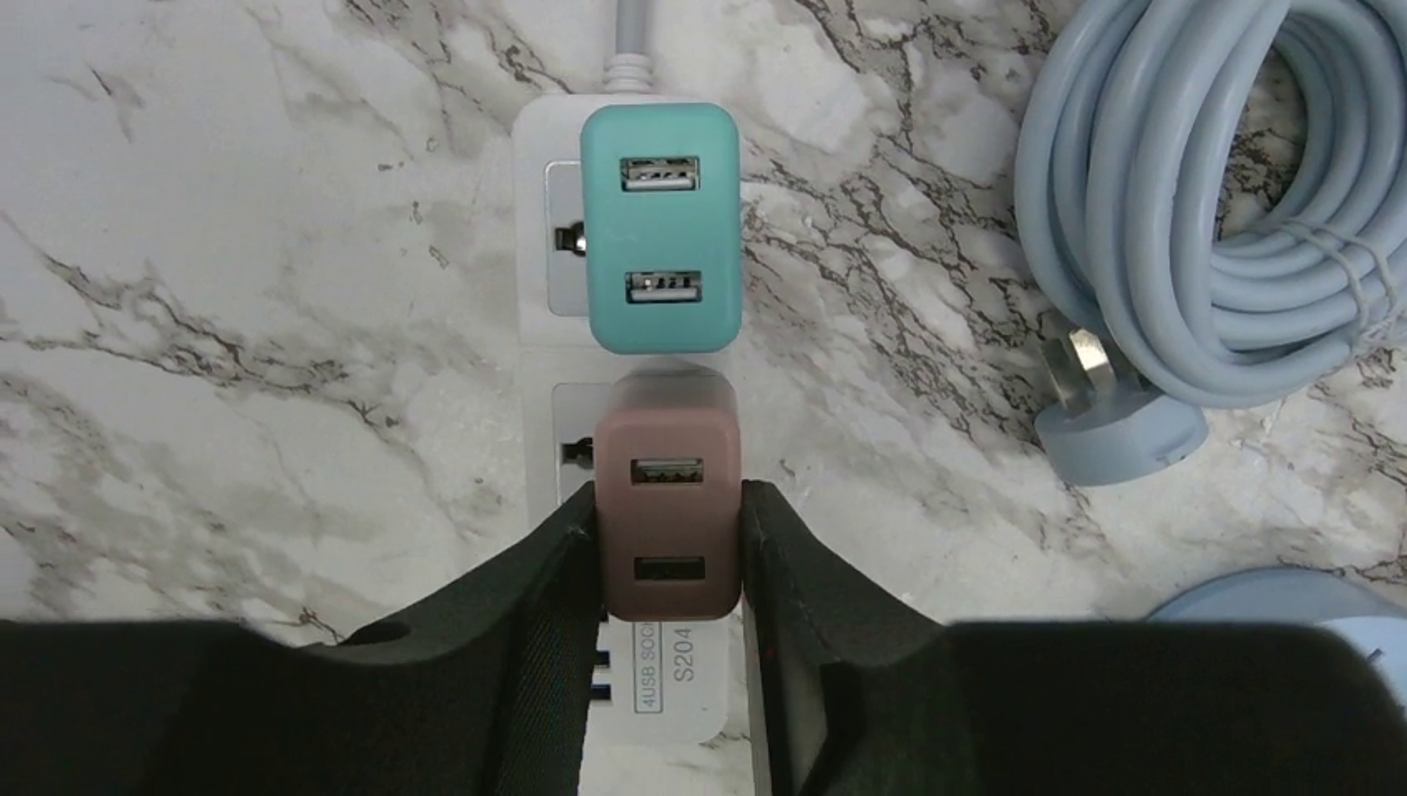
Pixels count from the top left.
Query: Between the teal plug and the white power strip, which is nearer the lens?
Result: teal plug
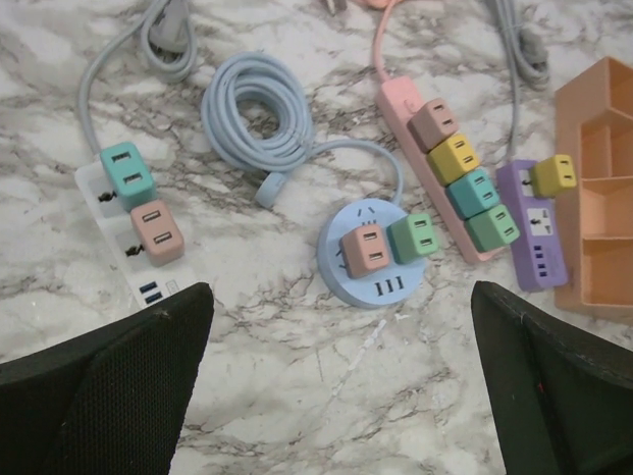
Query: Between the green cube at x=493, y=230 and the teal plug at x=126, y=171, which is nearer the lens?
Result: teal plug
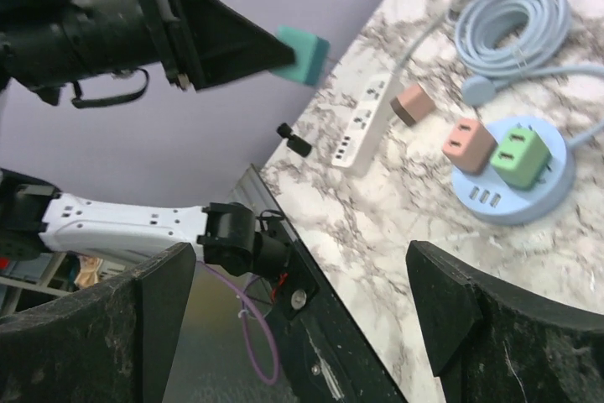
Query: Between the brown cube at x=413, y=104 and the teal plug at x=311, y=46, which is nearer the lens?
Result: teal plug
